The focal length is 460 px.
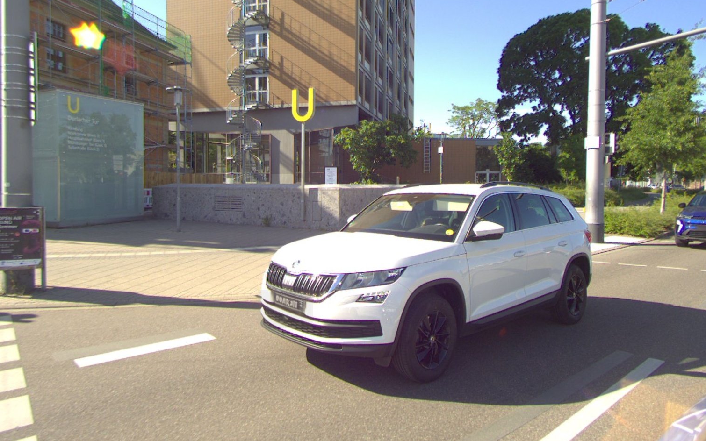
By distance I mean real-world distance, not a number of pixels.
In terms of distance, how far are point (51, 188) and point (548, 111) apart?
5228cm

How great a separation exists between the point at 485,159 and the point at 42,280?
142 ft

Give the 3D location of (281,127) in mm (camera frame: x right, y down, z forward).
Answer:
(-6110, -7603, 38761)

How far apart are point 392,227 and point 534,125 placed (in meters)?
54.5

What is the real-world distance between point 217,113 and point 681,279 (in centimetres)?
3743

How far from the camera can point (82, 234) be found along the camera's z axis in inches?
479

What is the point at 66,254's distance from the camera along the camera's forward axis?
929cm

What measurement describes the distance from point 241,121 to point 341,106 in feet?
26.9

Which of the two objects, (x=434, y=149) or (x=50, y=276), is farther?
(x=434, y=149)

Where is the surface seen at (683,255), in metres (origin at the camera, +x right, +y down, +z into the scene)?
(7.77, 0.76, 11.74)

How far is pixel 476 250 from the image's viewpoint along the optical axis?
436 cm

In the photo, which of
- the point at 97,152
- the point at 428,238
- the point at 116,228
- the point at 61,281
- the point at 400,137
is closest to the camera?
the point at 428,238

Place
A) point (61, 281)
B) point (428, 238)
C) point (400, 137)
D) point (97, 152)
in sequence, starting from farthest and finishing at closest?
point (400, 137) > point (97, 152) > point (61, 281) > point (428, 238)

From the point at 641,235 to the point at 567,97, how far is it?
37159mm

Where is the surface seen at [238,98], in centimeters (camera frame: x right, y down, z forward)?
(-995, -1020, 3909)

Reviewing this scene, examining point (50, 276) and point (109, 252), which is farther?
point (109, 252)

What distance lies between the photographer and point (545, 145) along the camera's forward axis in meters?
63.6

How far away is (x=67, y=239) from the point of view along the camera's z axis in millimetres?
11265

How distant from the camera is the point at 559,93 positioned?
51477 mm

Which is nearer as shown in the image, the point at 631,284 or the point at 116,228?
the point at 631,284

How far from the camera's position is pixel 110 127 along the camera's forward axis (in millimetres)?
15134

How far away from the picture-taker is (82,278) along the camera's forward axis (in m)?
7.46

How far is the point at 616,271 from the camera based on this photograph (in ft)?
31.7
